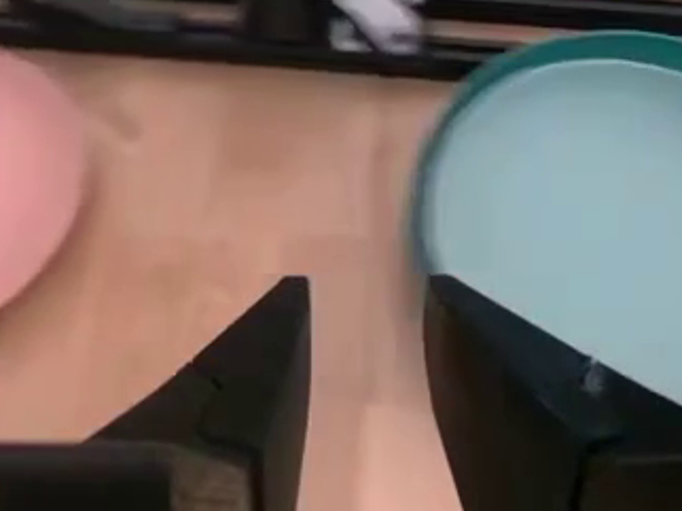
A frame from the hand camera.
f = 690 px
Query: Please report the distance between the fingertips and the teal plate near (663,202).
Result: The fingertips are 287 mm from the teal plate near (663,202).
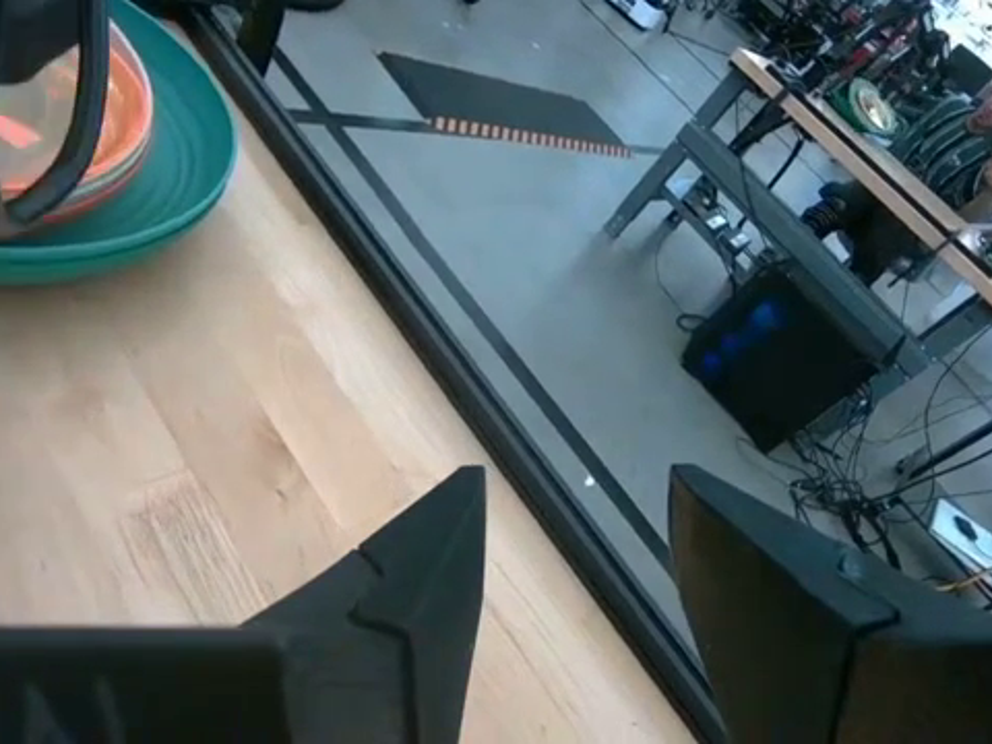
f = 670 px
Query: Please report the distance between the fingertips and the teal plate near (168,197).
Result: The fingertips are 324 mm from the teal plate near (168,197).
